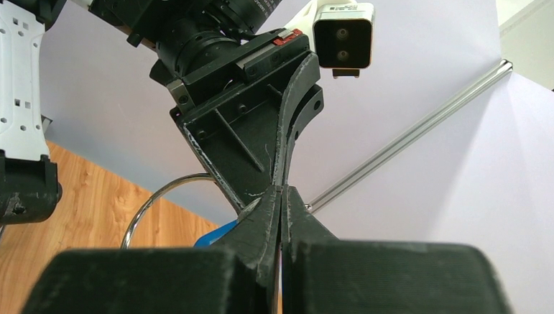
Query: Is the spot at pixel <73, 69> less than 100 centimetres away from where the picture was taken? True or false?
Result: true
Query: Give me the range from the camera to the spot at pixel <380, 118>.
Result: ~89.1 centimetres
Query: Guess how far the spot at pixel <418, 213> is from the lens.
Result: ~84.1 centimetres
